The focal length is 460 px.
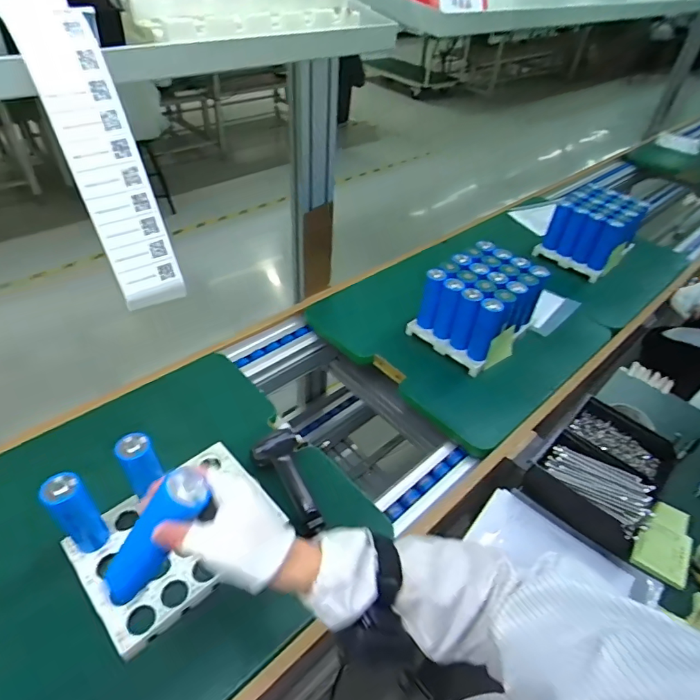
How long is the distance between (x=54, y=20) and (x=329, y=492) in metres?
0.617

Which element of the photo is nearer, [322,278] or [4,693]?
[4,693]

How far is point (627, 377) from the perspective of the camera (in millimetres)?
971

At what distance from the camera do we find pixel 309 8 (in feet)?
1.624

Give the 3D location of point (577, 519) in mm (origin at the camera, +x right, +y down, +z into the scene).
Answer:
(347, 258, 708)

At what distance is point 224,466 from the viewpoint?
0.713 metres

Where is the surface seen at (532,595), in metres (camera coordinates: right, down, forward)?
(0.157, 0.212, 0.401)

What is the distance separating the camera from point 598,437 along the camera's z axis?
0.805 metres

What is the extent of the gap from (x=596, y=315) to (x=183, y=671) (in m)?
1.023

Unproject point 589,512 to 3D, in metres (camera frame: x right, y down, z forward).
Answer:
(0.352, 0.238, 0.681)

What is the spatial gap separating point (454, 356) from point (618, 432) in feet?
1.019

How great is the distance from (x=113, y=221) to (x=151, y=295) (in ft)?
0.245

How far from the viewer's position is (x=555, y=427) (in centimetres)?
82.6

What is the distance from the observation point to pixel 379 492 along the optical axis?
50.76 inches

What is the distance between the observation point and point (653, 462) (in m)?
0.760

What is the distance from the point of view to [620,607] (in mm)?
367

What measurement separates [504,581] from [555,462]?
14.38 inches

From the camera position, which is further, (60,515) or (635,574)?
(635,574)

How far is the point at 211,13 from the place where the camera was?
1.446 feet

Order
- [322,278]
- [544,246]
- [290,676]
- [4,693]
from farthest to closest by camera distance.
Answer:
[544,246] > [322,278] > [290,676] > [4,693]

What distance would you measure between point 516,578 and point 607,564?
34.6 centimetres

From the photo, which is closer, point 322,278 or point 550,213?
point 322,278

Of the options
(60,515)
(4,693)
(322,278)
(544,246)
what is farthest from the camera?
(544,246)
